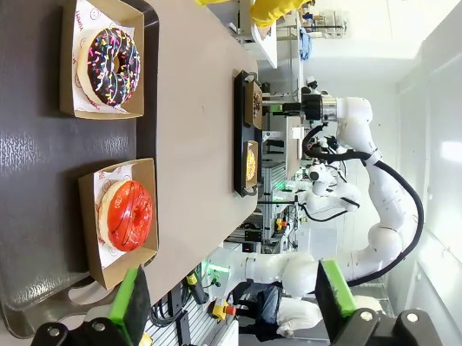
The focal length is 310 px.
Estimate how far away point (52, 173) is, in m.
0.297
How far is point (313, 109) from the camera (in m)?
0.996
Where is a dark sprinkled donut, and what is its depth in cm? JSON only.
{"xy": [114, 86], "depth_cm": 33.1}
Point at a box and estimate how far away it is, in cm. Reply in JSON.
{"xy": [108, 12], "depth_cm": 34.2}
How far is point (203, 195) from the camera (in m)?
0.712
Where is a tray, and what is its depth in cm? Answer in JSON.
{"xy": [35, 149], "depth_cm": 27.3}
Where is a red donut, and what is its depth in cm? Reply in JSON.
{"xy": [125, 212], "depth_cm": 36.7}
